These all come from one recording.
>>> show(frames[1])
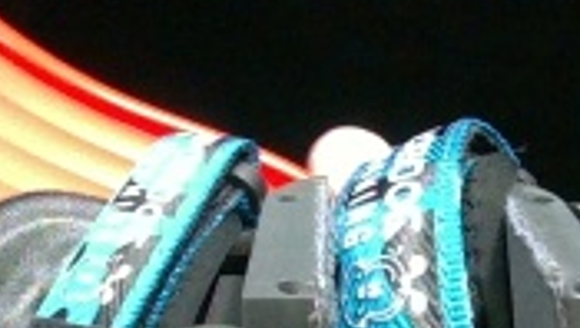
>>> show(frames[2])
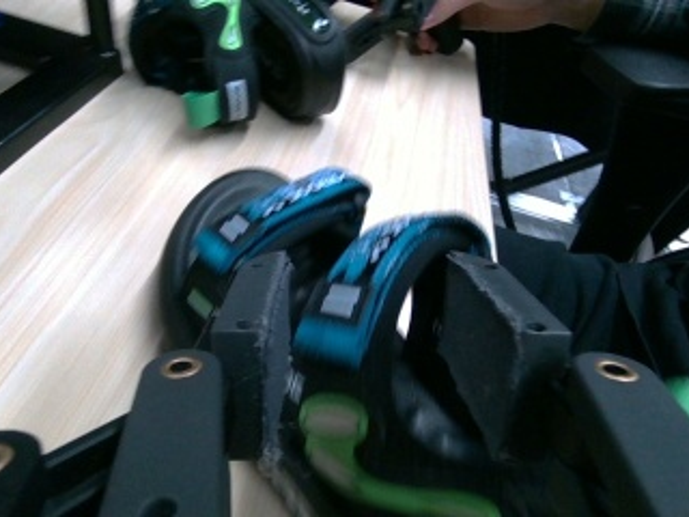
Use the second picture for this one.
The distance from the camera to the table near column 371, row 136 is 0.3 metres.
